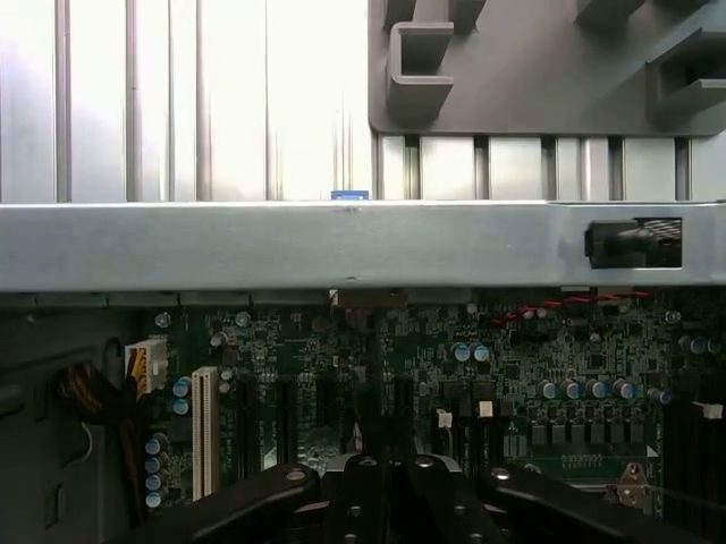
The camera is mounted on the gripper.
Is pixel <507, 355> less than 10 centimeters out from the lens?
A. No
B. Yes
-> A.
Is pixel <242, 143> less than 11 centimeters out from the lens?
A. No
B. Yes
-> A.
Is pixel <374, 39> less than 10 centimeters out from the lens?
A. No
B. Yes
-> A.
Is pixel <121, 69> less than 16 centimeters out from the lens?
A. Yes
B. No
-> B.
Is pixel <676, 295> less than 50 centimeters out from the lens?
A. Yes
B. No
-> A.
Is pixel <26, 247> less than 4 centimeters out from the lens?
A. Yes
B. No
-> B.
